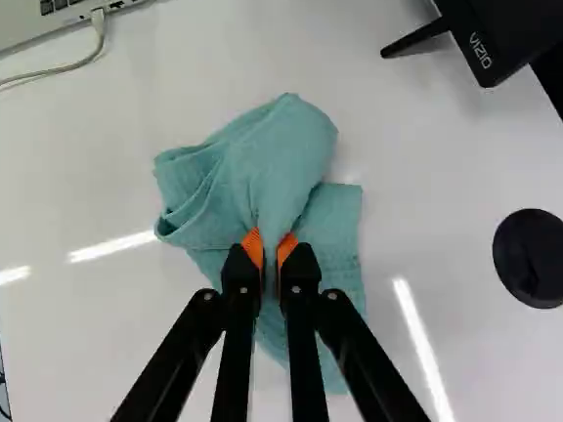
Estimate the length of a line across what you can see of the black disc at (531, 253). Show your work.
Real size ≈ 8.9 cm
Opposite edges: (531, 208), (531, 307)
Size in the image = 307 - 208 = 99 px
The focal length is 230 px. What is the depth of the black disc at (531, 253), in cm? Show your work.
Distance from the camera = focal length · real size / size in the image = 230 · 8.9 / 99 = 20.7 cm
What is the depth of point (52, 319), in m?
0.20
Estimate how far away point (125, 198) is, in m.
0.23
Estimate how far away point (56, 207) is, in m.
0.22
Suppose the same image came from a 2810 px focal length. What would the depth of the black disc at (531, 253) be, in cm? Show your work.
Distance from the camera = focal length · real size / size in the image = 2810 · 8.9 / 99 = 252.6 cm
